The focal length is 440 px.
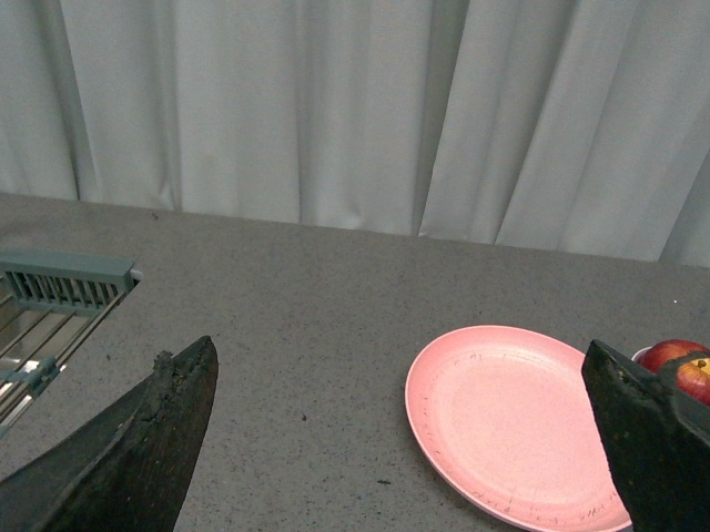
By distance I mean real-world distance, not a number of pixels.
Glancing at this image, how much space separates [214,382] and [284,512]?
0.294 metres

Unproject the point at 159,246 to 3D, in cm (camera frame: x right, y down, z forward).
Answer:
(-29.8, -4.2, 67.5)

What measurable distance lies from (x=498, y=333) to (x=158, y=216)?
1.921 ft

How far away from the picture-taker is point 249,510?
1.126ft

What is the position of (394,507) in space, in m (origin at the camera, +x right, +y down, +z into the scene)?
(0.033, 0.187, 0.352)

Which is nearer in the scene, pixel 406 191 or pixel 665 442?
pixel 665 442

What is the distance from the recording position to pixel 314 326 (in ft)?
1.762

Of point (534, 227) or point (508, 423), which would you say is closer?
point (508, 423)

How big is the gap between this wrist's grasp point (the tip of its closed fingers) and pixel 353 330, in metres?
0.434

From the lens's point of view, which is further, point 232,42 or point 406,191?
point 406,191

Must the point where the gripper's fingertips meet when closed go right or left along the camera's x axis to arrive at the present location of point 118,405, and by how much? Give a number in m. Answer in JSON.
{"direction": "left", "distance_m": 0.050}

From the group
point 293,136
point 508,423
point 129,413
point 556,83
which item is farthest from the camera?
point 293,136

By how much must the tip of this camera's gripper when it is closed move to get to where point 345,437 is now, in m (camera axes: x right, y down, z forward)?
(-0.018, 0.131, 0.303)

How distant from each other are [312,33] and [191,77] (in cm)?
18.9

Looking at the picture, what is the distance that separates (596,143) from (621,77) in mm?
89

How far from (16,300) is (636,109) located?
909mm

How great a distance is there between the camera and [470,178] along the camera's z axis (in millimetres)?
665

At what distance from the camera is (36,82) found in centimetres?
67.9

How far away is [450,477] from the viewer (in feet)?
1.162

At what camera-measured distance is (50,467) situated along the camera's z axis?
0.063 m

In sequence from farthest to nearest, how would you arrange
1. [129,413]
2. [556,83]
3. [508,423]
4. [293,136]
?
[293,136] > [556,83] > [508,423] > [129,413]

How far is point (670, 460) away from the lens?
74mm

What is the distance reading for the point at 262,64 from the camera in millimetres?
618

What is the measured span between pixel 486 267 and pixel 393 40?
34.6cm

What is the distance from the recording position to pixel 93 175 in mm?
774

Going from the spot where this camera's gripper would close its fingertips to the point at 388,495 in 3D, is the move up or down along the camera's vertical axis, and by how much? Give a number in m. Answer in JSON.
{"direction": "down", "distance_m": 0.163}

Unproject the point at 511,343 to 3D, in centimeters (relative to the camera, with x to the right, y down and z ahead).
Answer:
(17.7, 7.8, 49.5)
